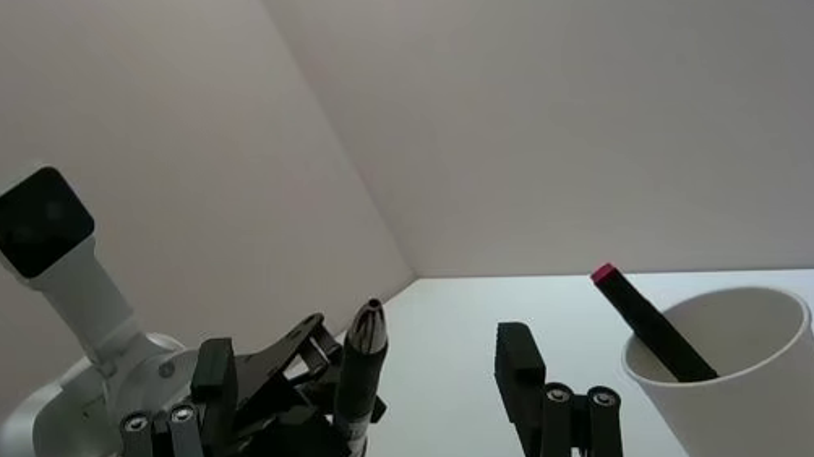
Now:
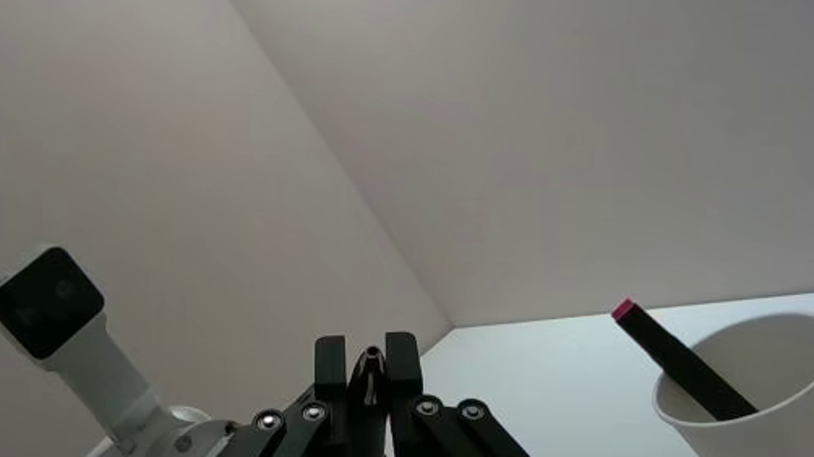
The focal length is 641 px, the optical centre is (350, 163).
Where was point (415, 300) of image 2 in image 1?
[385, 248]
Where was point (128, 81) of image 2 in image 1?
[113, 4]
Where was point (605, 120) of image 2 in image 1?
[595, 87]
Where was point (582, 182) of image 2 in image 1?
[564, 146]
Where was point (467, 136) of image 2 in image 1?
[455, 91]
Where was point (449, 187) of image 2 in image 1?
[431, 140]
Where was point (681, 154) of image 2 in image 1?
[665, 127]
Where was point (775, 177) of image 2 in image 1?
[754, 157]
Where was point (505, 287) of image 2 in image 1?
[475, 242]
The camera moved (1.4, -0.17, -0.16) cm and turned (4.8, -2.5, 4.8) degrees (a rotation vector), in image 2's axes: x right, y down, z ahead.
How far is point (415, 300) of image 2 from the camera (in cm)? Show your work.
In image 1: (385, 248)
Lens distortion: small
Without the rotation = (385, 248) rotated by (-4.8, 2.5, -4.8) degrees = (423, 299)
Shift in x = 423 - 415 = 8 px, too small to triangulate
Depth by eye ≈ 106.9 cm
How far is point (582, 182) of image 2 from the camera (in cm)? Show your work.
In image 1: (564, 146)
Lens distortion: small
Without the rotation = (564, 146) rotated by (-4.8, 2.5, -4.8) degrees = (596, 181)
Shift in x = 596 - 582 = 14 px
Pixels from centre = 596 - 350 = 246 px
Depth = (focal length × move right - pixels from centre × move ahead) / shift = (641 × 1.4 - 246 × (-0.16)) / 14 = (897.4 - (-39.36)) / 14 = 936.76 / 14 = 66.9 cm
